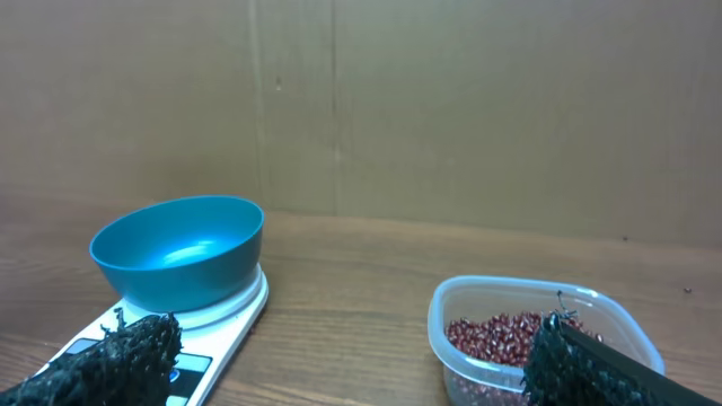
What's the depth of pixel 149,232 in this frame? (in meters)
0.428m.
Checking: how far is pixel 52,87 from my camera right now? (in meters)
0.708m.
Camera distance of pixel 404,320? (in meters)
0.399m.
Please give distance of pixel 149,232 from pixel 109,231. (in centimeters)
4.7cm.
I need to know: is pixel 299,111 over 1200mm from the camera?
Nope.
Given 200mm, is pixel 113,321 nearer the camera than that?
Nope.
